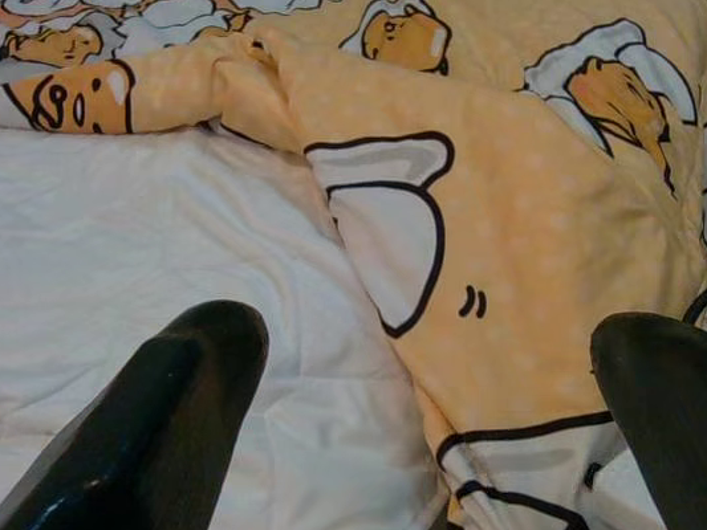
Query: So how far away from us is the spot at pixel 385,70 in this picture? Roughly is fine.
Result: roughly 441mm
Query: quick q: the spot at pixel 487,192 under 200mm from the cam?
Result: no
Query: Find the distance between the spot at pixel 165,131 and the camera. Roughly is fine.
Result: roughly 494mm
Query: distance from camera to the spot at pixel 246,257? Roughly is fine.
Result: roughly 378mm
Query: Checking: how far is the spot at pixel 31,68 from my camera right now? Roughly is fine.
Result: roughly 574mm
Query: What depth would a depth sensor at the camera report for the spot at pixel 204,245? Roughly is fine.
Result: roughly 388mm
